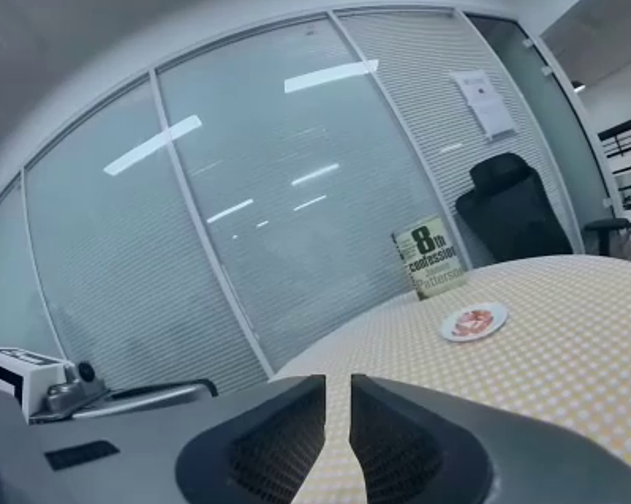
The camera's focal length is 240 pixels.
Query: Distance, the plate located at (x=475, y=321) to point (x=324, y=258)? Reply in plain English.
Result: Straight-line distance, the plate located at (x=475, y=321) to point (x=324, y=258): 68.3 cm.
Query: Judge whether point (x=324, y=258) lies more than 200 cm away from the camera. True or false?
Result: false
Query: Give an estimate of the distance between point (x=483, y=300) and point (x=203, y=133). Reply in plain English.
Result: The Euclidean distance from point (x=483, y=300) to point (x=203, y=133) measures 129.5 cm.
